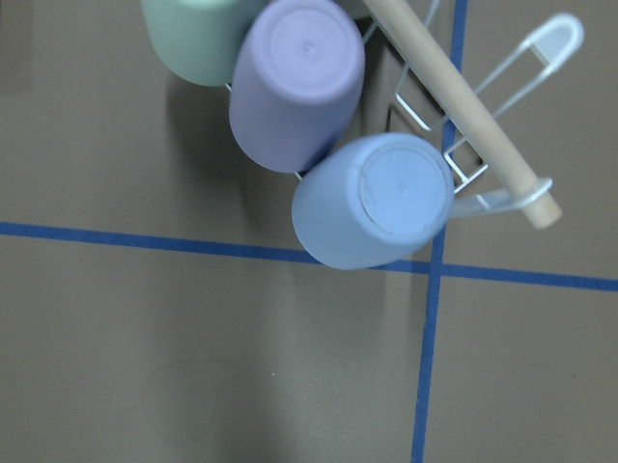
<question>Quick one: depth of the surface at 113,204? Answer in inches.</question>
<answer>14.1 inches</answer>
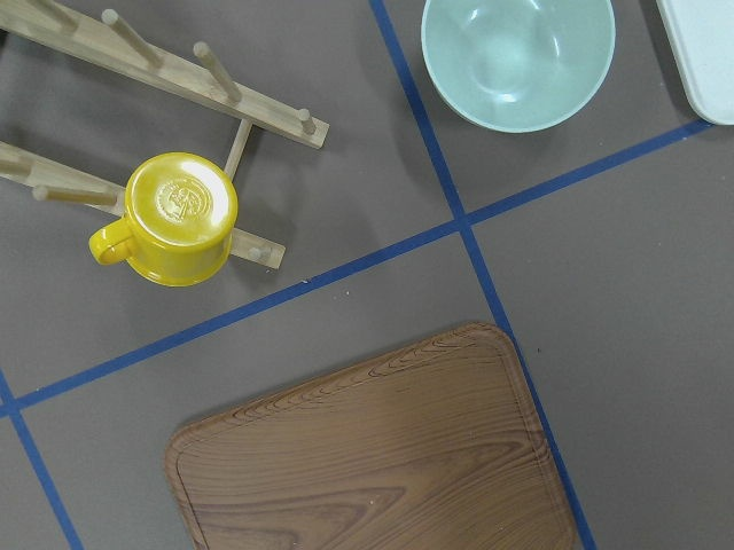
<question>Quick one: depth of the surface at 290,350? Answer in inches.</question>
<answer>17.2 inches</answer>
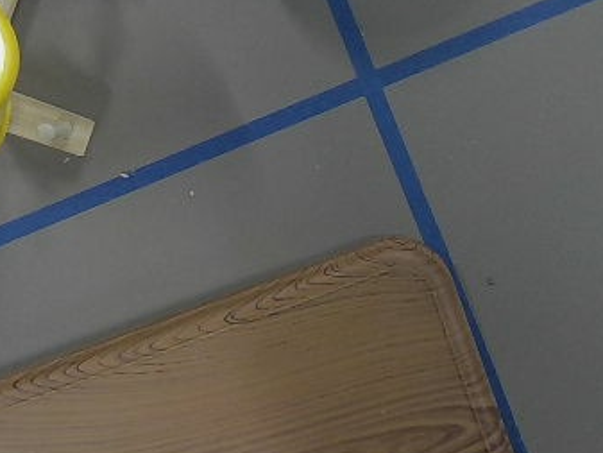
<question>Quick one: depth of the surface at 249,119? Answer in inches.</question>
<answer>16.9 inches</answer>
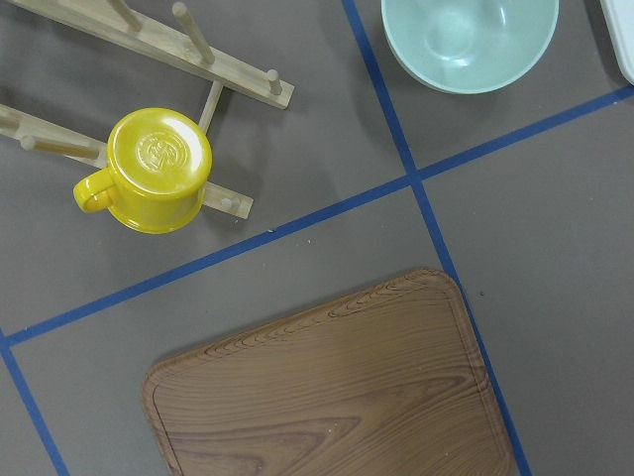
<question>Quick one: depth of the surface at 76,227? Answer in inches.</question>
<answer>16.1 inches</answer>
